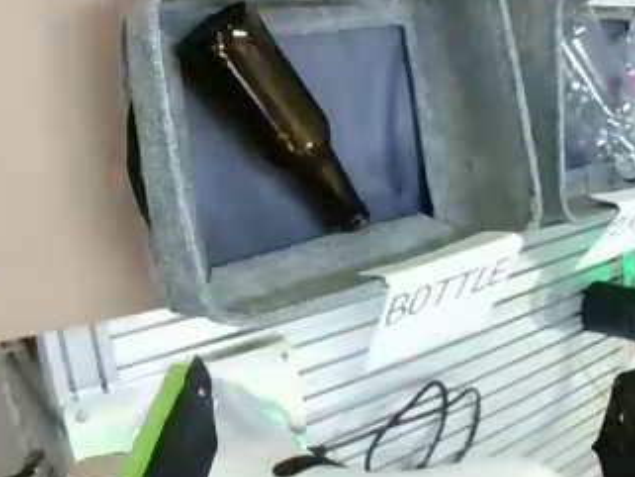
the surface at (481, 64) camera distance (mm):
562
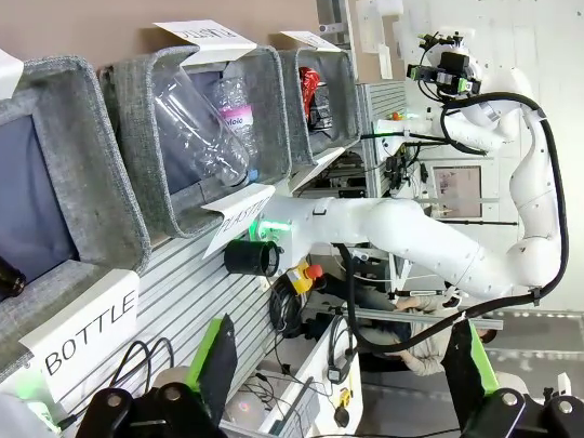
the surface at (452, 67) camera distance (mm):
714
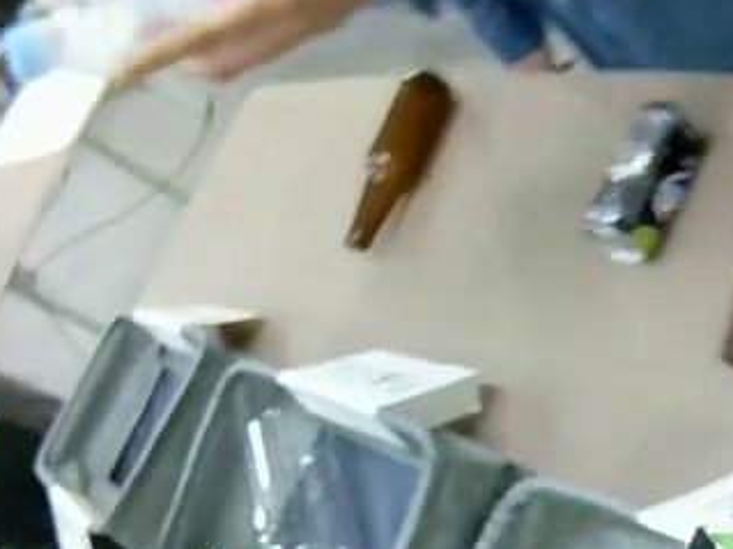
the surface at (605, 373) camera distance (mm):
563
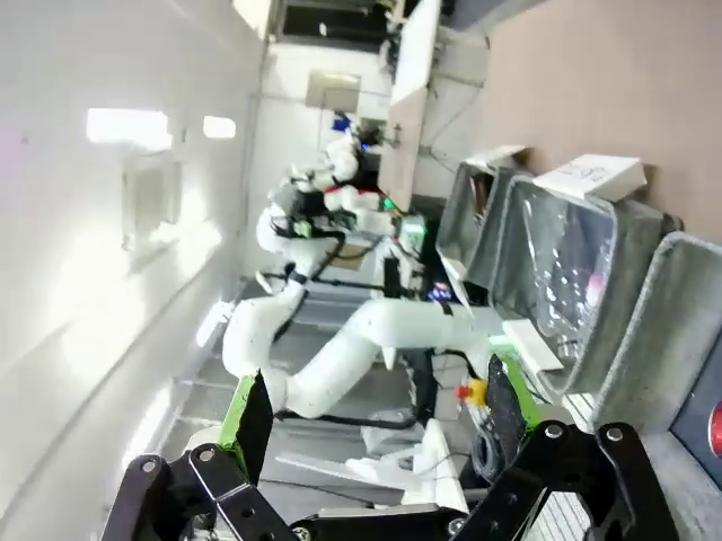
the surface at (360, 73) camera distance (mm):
5417
